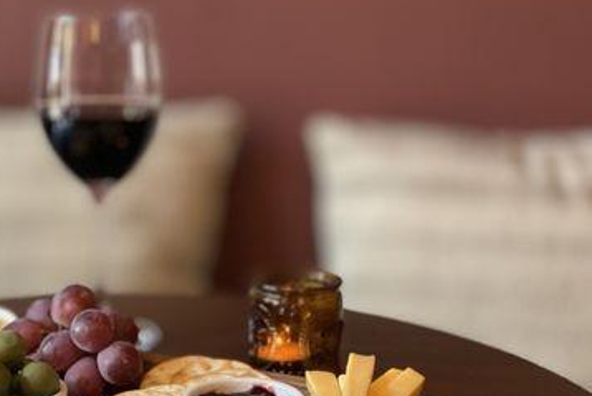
Between the wine glass at [100, 105] and the bunch of red grapes, the lens is nearest to the bunch of red grapes.
The longest measurement of the wine glass at [100, 105] is around 24 cm.
A gripper closing on the wine glass at [100, 105] needs an opening of about 8 cm.
